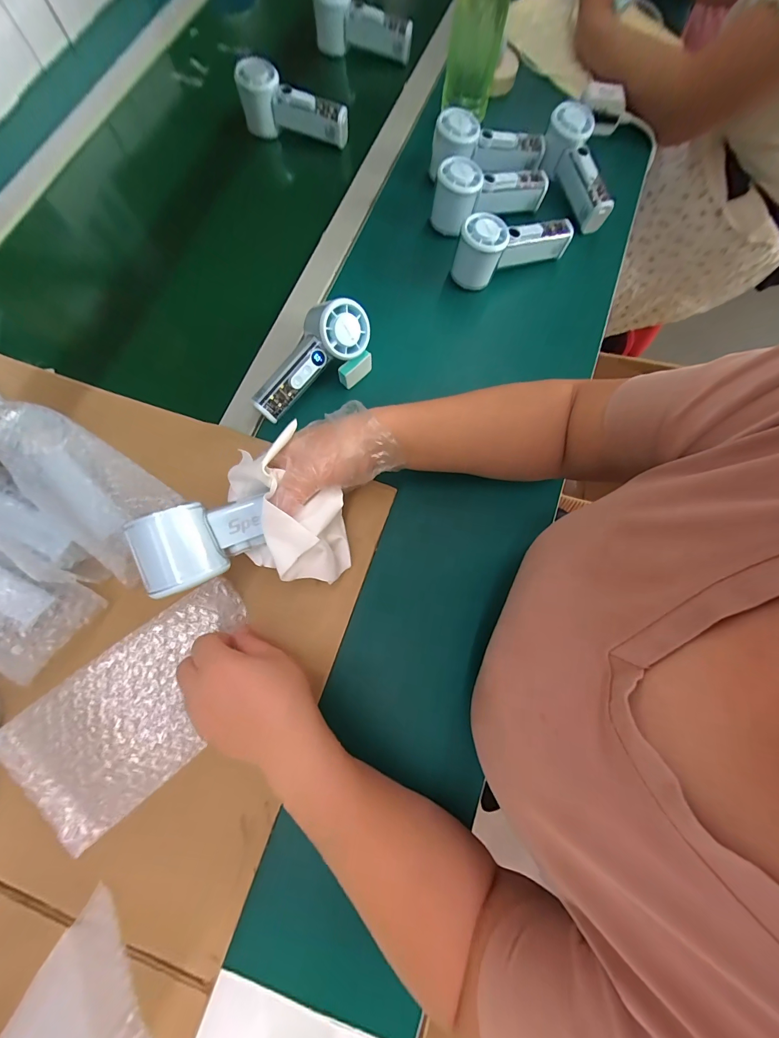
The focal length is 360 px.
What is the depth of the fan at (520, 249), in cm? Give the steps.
Endpoints: (457, 242), (565, 250)
Actual size ≈ 13.8 cm
Size in the image = sqrt((565 - 457)^2 + (250 - 242)^2) = 108 px
Depth = focal length * actual size / size in the image = 360 * 13.8 / 108 = 46.0 cm
